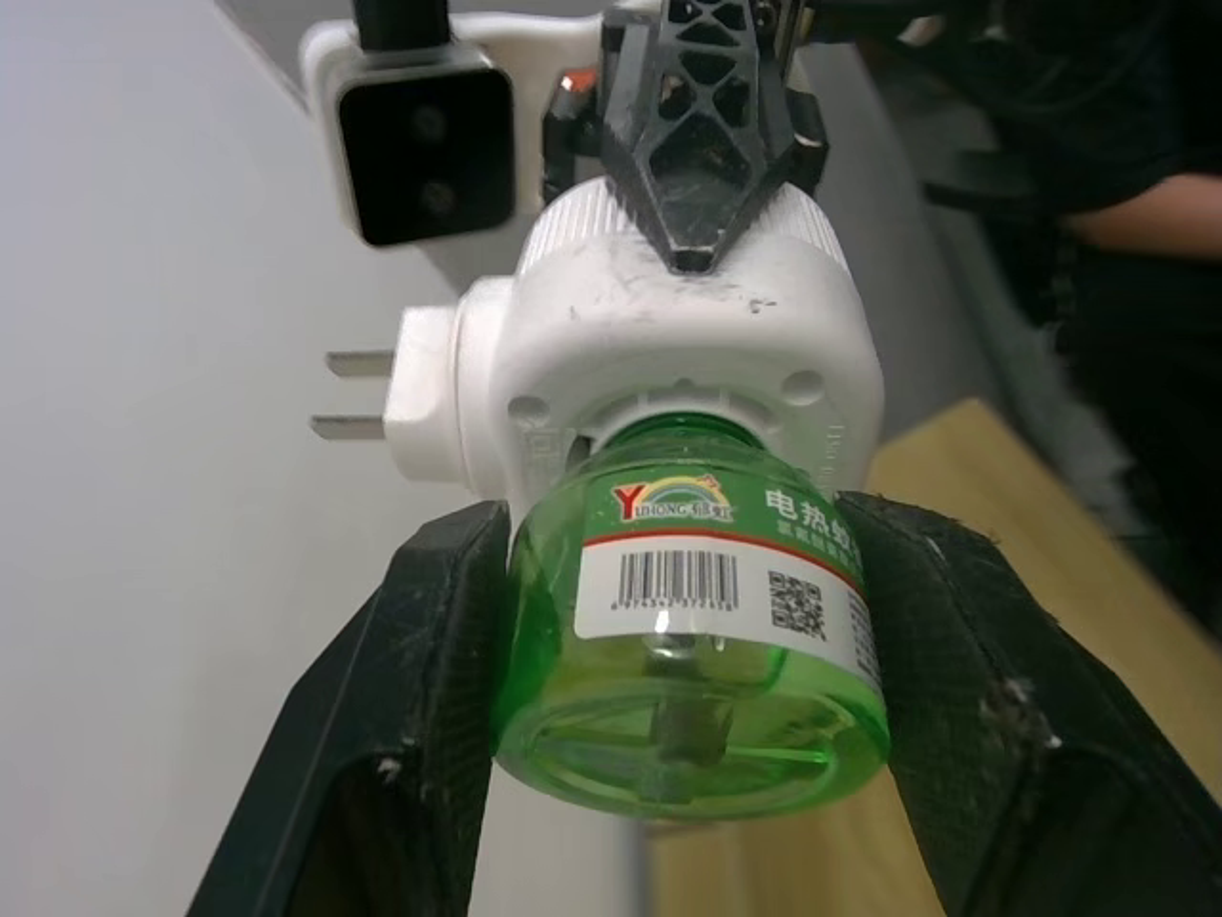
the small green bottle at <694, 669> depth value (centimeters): 6.9
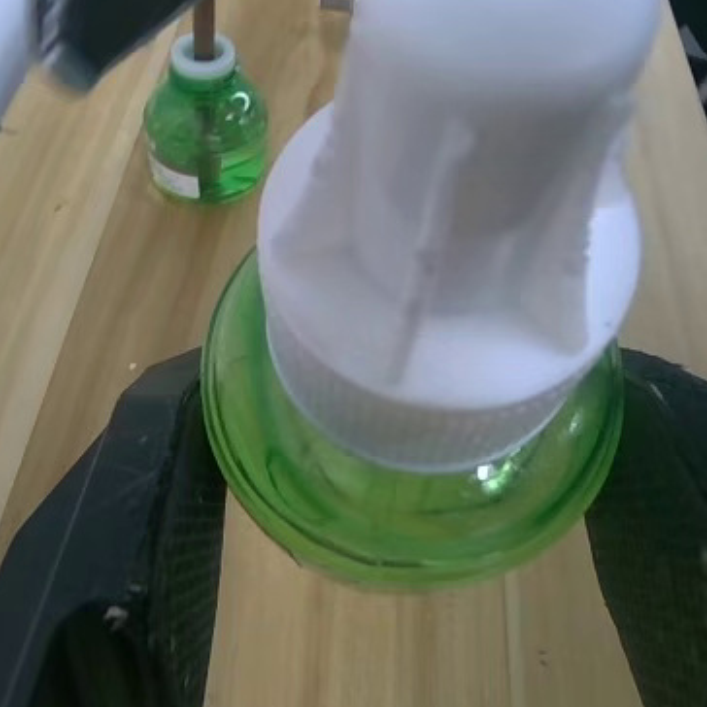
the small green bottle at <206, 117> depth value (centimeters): 25.1
